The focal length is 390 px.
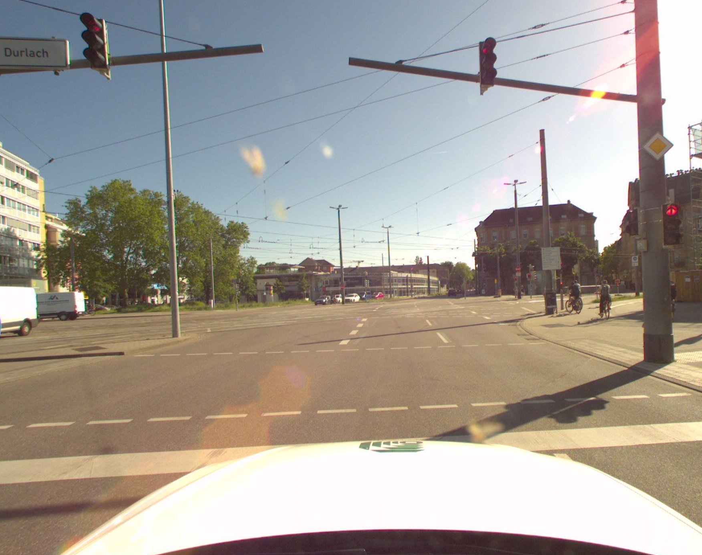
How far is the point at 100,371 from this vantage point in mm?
8706

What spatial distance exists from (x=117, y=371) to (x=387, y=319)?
14728 millimetres

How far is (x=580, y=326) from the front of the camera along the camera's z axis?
14.1 m

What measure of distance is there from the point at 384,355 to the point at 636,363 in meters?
5.46

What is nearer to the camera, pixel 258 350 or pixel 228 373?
pixel 228 373

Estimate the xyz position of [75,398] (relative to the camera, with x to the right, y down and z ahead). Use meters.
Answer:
(-4.22, 1.86, 6.40)

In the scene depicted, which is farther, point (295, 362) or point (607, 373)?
point (295, 362)

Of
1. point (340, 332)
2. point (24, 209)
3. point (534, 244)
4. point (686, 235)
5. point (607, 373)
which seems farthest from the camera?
point (534, 244)

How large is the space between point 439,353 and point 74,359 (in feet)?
30.9

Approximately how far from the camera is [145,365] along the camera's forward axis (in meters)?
9.47

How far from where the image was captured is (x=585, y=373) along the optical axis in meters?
6.72

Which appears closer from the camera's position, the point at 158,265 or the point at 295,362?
the point at 295,362

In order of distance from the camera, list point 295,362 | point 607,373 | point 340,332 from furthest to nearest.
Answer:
point 340,332, point 295,362, point 607,373

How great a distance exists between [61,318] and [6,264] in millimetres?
27930

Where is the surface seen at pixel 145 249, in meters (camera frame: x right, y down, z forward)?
(-29.54, -3.95, 60.10)

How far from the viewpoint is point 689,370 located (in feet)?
20.8

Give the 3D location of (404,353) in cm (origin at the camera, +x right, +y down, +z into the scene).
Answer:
(143, 193, 987)

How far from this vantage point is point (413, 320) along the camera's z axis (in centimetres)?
2004

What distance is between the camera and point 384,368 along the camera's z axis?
7.89m

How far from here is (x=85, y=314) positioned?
3997cm

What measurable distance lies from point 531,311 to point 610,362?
17.7 metres

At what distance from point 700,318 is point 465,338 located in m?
9.26

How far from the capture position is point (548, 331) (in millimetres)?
13594
